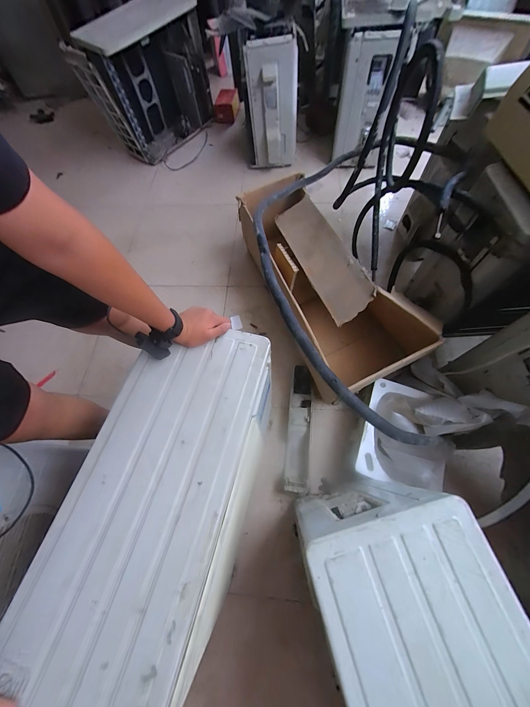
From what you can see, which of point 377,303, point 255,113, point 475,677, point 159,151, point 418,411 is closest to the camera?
point 475,677

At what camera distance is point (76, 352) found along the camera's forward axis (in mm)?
1109

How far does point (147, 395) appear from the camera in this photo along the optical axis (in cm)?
50.5

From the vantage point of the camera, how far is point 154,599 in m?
0.367

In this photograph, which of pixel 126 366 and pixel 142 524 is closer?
pixel 142 524

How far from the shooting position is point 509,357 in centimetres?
68.6

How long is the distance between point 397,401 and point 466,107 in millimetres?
1041

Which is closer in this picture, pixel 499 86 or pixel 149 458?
pixel 149 458

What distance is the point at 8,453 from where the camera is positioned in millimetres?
619

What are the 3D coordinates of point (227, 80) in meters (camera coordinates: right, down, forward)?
(-0.264, -1.908, 1.757)

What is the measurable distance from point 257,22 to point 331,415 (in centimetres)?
164.1

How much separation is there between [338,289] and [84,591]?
94.8 cm

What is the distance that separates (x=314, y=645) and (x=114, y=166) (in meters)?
2.652

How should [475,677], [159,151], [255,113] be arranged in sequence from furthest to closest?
1. [159,151]
2. [255,113]
3. [475,677]

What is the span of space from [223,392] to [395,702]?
1.580 feet

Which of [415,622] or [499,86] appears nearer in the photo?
[415,622]

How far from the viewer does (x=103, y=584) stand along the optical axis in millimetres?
380

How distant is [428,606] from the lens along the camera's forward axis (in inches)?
13.99

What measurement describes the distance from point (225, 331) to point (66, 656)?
1.775 feet

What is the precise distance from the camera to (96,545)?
0.403m

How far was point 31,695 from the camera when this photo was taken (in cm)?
33.1

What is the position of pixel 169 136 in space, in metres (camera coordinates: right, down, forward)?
(-0.610, -1.391, 1.610)

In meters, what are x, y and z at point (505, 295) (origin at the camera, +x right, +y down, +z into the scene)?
(0.747, -0.180, 0.781)
